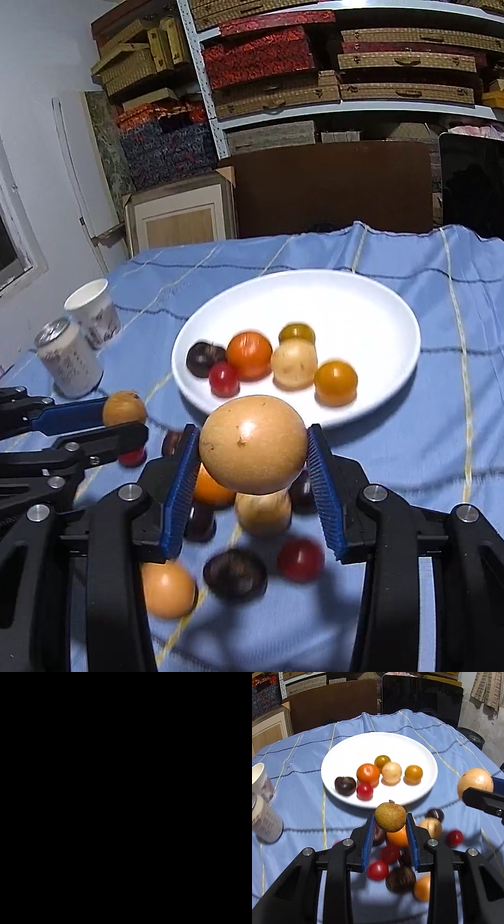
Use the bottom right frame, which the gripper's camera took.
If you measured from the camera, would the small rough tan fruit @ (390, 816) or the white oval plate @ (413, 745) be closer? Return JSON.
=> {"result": "small rough tan fruit"}
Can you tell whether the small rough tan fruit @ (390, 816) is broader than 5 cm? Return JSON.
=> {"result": false}
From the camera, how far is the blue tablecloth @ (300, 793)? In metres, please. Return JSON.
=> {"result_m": 0.250}
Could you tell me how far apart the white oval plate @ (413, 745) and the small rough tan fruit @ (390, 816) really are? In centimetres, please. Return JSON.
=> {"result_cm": 28.2}
